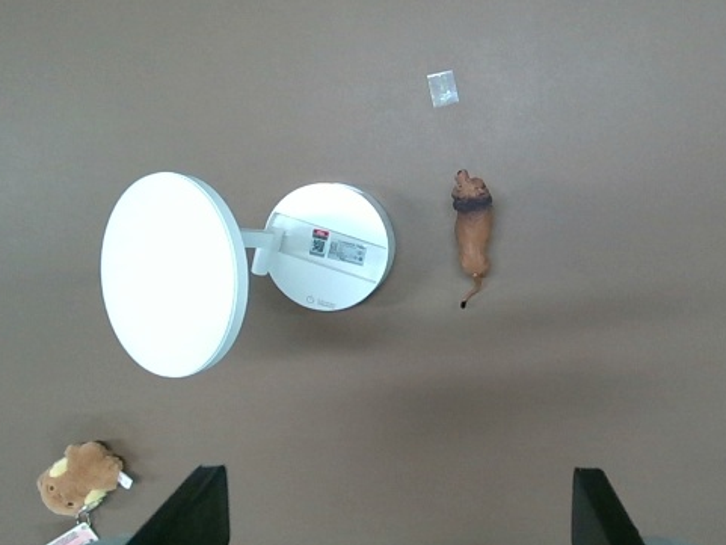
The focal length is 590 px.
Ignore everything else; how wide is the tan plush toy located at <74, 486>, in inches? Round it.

2 in wide.

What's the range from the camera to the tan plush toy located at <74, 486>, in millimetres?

About 585 mm.

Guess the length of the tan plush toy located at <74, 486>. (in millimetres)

close to 82 mm

